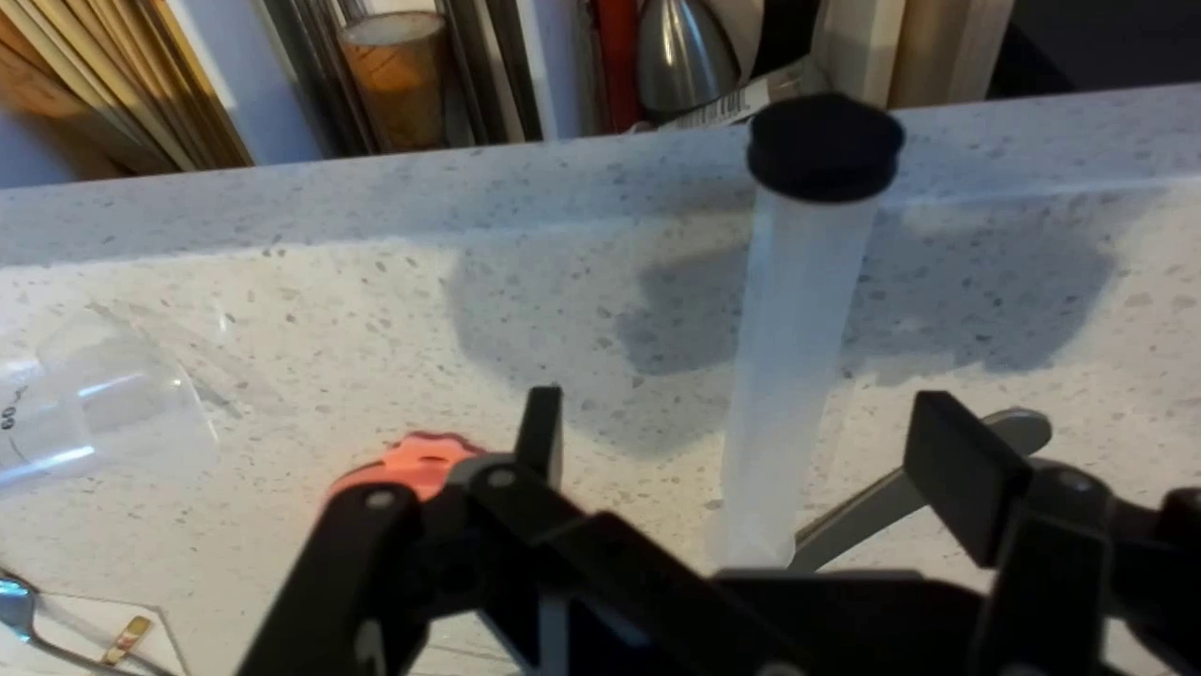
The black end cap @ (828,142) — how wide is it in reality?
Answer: 26 mm
